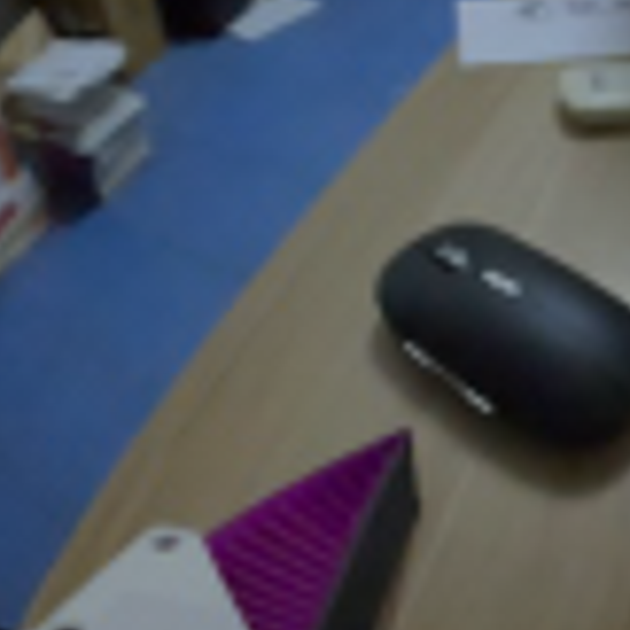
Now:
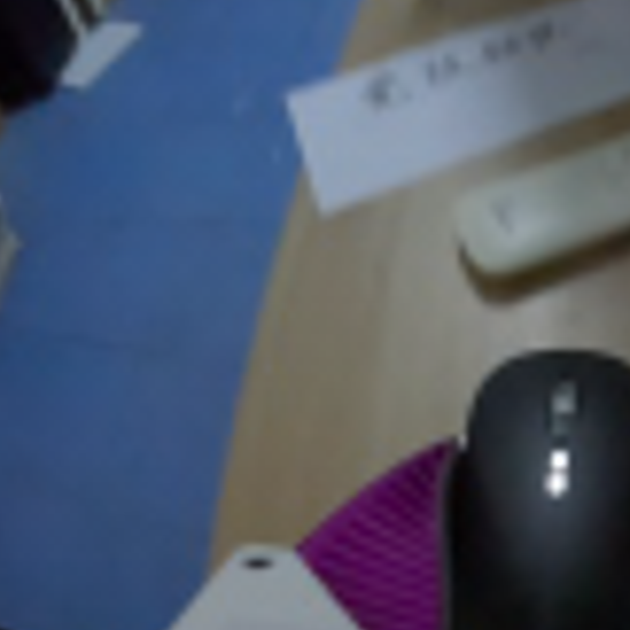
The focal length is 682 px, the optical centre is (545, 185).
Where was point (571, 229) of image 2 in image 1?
out of view
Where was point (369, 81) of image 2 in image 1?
[523, 3]
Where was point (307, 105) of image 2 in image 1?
[472, 8]
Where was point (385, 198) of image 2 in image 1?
[512, 67]
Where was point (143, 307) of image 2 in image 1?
[253, 235]
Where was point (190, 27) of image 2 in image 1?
[366, 15]
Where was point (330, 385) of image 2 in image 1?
[429, 157]
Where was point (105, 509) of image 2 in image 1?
[151, 393]
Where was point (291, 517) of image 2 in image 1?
[363, 225]
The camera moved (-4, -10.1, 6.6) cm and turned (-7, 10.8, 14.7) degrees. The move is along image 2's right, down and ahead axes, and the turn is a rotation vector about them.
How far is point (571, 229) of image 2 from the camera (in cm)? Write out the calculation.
Match in image 1: out of view, so can't triangulate
Depth: about 25.8 cm
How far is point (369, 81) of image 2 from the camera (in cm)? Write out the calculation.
Match in image 1: (523, 3)
Lens distortion: small
With the camera's turn undone = (523, 3) rotated by (7, -10.8, -14.7) degrees = (329, -67)
Disparity in y = -67 - 81 = -148 px
Pixels from centre = -67 - 185 = -252 px
Depth = (focal length * move down - pixels from centre * move ahead) / disparity = (682 * (-10.1) - (-252) * 6.6) / (-148) = (-6888.2 - (-1663.2)) / (-148) = -5225 / (-148) = 35.3 cm
